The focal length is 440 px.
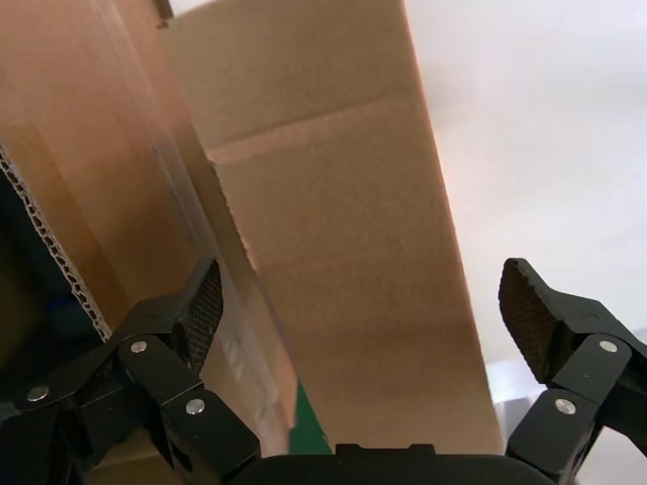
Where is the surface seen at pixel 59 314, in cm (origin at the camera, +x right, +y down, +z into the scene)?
(-26.8, 7.3, 44.3)

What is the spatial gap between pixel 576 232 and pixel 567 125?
0.305ft

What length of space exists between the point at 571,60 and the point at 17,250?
520mm

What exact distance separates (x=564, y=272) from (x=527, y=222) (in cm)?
6.5

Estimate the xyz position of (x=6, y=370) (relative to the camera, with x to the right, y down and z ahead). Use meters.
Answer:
(-0.312, 0.126, 0.430)

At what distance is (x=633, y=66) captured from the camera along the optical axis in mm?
304

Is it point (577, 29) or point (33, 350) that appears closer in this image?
point (577, 29)

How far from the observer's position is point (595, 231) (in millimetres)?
362

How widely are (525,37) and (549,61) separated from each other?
0.96 inches

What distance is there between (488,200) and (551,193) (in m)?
0.049

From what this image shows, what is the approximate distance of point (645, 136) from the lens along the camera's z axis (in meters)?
0.326

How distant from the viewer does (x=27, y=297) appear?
45.7cm

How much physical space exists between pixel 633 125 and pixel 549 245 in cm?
10.7

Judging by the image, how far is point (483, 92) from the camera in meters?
0.312

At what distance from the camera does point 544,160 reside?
33.3 centimetres

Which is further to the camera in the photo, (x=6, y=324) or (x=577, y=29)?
(x=6, y=324)

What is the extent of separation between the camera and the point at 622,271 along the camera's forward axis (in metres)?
0.380

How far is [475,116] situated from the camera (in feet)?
1.047

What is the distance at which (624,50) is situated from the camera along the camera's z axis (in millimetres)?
300

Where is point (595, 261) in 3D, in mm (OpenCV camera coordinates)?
(235, 16, 375)
